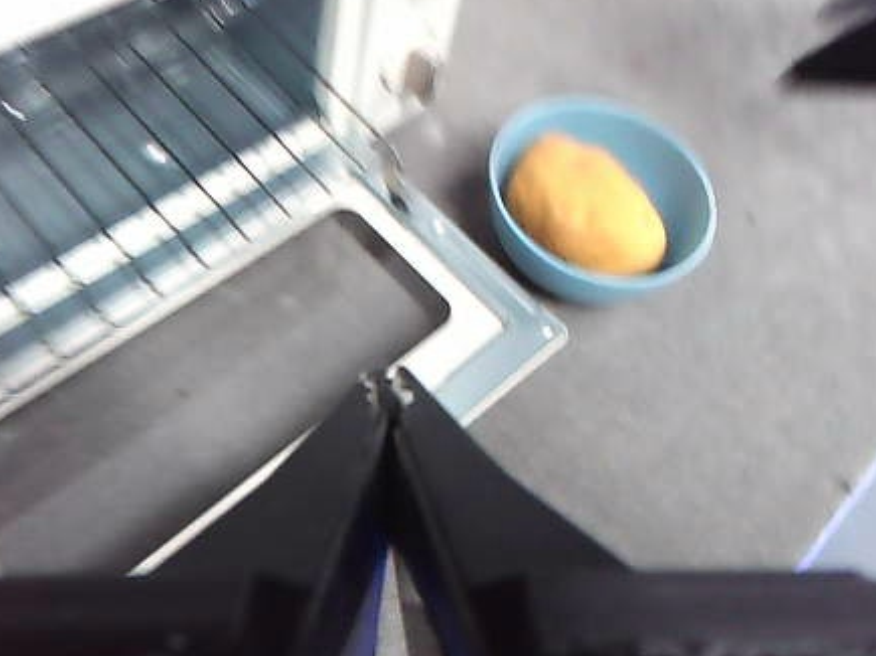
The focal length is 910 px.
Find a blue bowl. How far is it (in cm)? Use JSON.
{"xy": [661, 161], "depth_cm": 51.7}
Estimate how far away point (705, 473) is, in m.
0.453
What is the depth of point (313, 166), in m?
0.494
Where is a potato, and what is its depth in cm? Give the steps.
Location: (570, 196)
Endpoints: (527, 151), (646, 270)
Size in the image = sqrt((646 - 527)^2 + (270 - 151)^2) = 168 px
Real size ≈ 9.1 cm
Depth = focal length * real size / size in the image = 910 * 9.1 / 168 = 49.3 cm
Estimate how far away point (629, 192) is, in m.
0.495
